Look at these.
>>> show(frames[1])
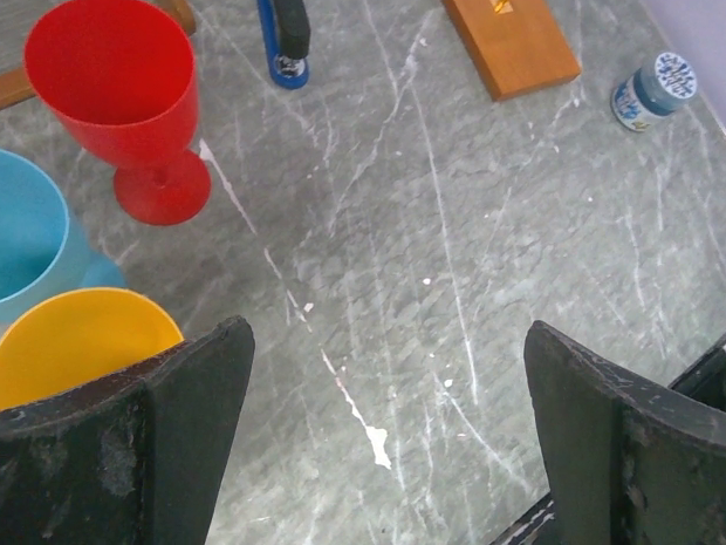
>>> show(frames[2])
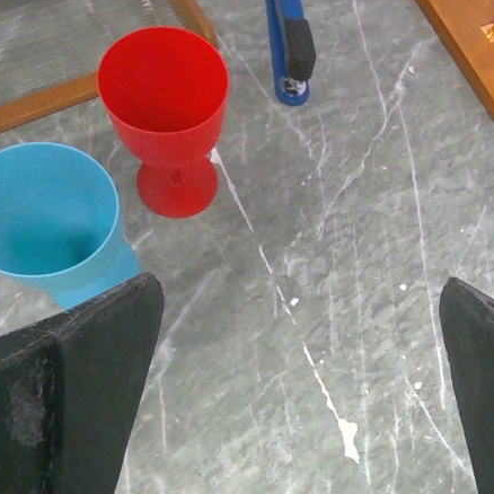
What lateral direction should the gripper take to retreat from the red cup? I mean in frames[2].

Right.

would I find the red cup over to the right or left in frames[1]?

Left.

